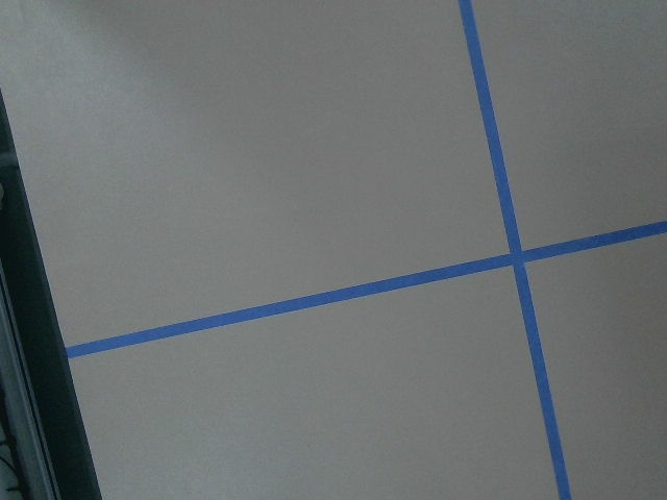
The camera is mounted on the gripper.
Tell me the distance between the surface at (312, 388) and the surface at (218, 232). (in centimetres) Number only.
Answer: 15.8
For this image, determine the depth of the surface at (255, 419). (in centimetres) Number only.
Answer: 42.7
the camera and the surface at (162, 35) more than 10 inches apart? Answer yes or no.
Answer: Yes
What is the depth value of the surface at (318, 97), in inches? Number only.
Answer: 16.2
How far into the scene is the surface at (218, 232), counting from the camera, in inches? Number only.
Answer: 16.5
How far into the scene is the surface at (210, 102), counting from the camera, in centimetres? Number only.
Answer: 41.5
